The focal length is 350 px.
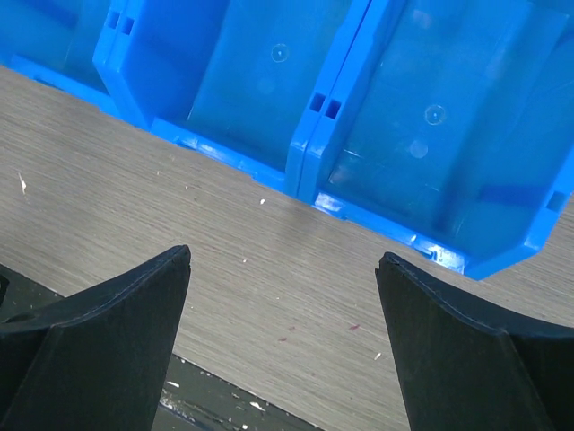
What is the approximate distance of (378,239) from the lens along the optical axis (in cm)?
32.6

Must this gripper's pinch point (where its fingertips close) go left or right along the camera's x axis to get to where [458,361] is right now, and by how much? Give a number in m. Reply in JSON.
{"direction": "right", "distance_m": 0.042}

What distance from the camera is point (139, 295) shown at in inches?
3.95

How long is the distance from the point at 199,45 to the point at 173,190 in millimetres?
140

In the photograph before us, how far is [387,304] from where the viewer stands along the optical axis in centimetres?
13.4

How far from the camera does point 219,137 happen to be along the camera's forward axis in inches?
13.07

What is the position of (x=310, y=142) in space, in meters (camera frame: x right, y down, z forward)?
(0.014, -0.045, 0.219)

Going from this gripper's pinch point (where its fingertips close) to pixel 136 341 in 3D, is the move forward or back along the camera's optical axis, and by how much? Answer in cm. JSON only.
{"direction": "back", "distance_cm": 5.0}

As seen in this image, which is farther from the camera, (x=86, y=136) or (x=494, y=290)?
(x=86, y=136)

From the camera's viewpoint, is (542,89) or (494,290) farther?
(494,290)

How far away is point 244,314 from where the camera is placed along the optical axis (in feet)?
1.17

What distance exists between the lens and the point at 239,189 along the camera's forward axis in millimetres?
346

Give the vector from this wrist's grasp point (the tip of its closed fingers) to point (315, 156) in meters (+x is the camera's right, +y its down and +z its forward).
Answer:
(0.020, -0.054, 0.070)

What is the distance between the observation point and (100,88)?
319 millimetres

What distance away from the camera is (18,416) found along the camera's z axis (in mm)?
61

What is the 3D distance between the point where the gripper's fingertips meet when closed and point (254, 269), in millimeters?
206

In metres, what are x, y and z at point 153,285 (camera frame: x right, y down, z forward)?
(-0.043, 0.022, 0.111)

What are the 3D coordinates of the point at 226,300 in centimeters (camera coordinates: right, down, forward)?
(-6.3, 8.7, 35.8)

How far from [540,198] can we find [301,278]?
0.21 meters

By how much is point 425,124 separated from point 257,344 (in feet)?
0.87

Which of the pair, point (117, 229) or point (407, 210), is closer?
point (407, 210)

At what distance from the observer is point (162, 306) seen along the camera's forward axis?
11.9 centimetres

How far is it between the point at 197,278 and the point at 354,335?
16.7 cm

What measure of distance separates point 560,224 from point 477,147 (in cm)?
9.6

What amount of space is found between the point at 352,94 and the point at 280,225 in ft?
0.49

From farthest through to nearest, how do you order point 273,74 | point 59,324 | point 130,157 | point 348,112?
1. point 130,157
2. point 273,74
3. point 348,112
4. point 59,324

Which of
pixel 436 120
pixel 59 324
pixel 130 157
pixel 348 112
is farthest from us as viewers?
pixel 130 157
